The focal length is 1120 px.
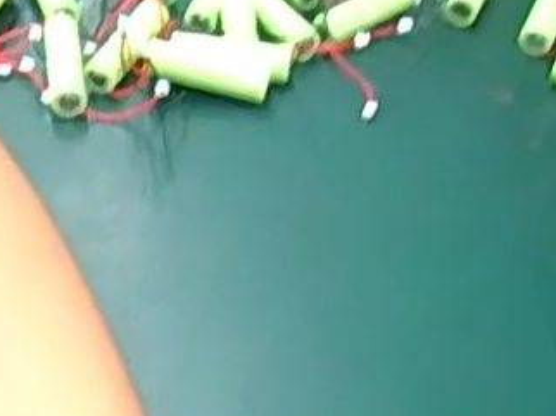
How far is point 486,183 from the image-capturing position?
422 millimetres

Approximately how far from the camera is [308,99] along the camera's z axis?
45.1 centimetres

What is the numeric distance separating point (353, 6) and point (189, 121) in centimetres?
9.9

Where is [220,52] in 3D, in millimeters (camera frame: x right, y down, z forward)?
(-23, -62, 450)

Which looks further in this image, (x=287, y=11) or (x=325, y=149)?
(x=287, y=11)

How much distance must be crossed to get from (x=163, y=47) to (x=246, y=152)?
56mm

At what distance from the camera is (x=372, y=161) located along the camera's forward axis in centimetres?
42.9

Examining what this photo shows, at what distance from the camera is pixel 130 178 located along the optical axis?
42.5 centimetres

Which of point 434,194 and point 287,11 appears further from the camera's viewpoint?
point 287,11

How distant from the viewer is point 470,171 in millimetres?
427

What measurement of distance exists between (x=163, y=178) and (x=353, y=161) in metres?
0.073

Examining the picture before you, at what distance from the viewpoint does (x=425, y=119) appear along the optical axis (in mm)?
451

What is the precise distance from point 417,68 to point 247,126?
8.2 centimetres

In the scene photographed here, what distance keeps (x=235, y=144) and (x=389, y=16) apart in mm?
105

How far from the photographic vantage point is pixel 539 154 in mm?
439

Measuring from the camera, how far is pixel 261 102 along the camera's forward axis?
1.476 feet

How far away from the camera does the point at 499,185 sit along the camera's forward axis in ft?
1.381

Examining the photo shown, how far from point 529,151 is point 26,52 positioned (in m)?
0.203

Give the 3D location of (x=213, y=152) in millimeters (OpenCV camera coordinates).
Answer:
(-25, -21, 432)

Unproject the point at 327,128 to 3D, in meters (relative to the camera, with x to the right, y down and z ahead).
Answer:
(0.019, -0.031, 0.439)
